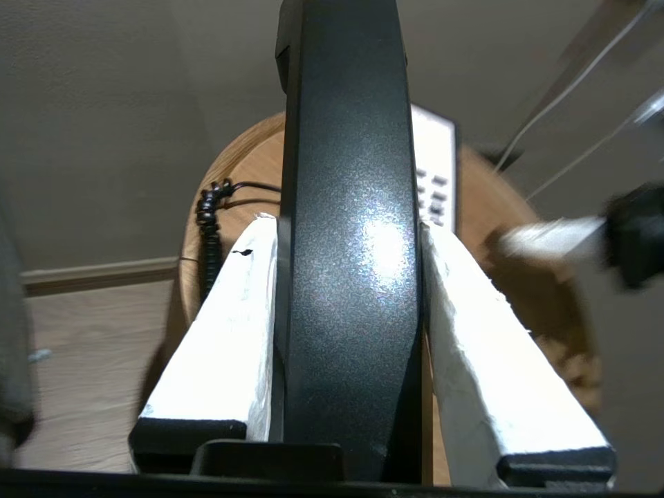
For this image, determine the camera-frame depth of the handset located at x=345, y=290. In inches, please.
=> Roughly 4.3 inches.
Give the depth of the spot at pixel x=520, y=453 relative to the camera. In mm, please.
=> Roughly 69 millimeters.
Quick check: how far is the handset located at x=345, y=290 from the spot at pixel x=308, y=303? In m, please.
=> Roughly 0.010 meters.
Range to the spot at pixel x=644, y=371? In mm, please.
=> Roughly 997 millimeters.
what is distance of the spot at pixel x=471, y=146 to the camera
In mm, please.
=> Roughly 852 millimeters.
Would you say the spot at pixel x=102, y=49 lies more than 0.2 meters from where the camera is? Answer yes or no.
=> Yes.
